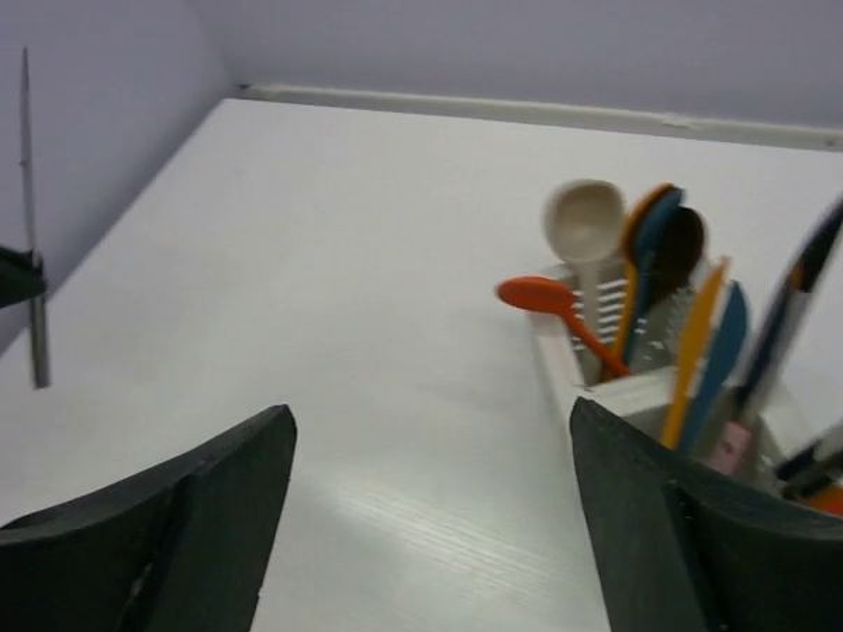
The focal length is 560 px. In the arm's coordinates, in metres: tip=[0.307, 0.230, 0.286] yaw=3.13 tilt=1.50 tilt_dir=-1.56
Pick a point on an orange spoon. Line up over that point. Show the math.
Orange spoon: at (535, 294)
Where the gripper would land: (542, 604)
Gap right in the image ≈ 0.027 m
Gap up in the image ≈ 0.122 m
Image right, in the arm's axes = (cos(yaw), sin(yaw)) = (cos(3.13), sin(3.13)) = (-1.000, 0.012)
Image up, in the arm's axes = (-sin(yaw), cos(yaw)) = (-0.012, -1.000)
Move = gap right · image right + gap up · image up = 0.027 · (-1.000, 0.012) + 0.122 · (-0.012, -1.000) = (-0.028, -0.122) m
Goal = tip + move = (0.307, 0.230) + (-0.028, -0.122) = (0.279, 0.108) m
Distance to move = √((-0.028)² + (-0.122)²) = 0.125 m
Lined up before moving (within 0.02 m)? 0.125 ≥ 0.02, so no
